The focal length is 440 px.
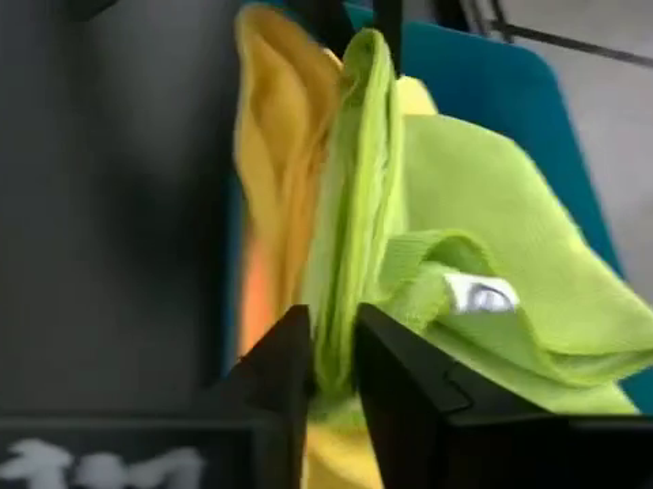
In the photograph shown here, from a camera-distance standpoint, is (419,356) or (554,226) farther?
(554,226)

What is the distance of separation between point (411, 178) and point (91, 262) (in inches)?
5.97

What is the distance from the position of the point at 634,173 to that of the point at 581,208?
1.985m

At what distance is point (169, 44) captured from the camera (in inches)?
10.57

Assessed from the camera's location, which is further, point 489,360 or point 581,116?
point 581,116

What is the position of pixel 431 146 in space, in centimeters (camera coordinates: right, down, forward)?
(4.5, -4.3, 19.7)

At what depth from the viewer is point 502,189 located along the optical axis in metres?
0.184

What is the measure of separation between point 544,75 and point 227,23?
20.2 cm

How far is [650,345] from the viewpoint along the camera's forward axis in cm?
15.1

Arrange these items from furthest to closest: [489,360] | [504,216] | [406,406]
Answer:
[504,216], [489,360], [406,406]

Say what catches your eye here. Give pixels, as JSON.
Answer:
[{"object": "small white label", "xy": [476, 294]}]

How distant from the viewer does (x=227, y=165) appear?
0.814ft

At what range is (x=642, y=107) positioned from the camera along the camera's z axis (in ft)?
6.862

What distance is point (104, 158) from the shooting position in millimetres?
223

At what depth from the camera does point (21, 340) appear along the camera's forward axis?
17.6cm

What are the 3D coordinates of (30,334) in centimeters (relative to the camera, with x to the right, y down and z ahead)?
(-12.7, 3.9, 17.8)

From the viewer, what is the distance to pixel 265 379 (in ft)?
0.219

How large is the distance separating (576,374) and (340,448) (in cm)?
8.3
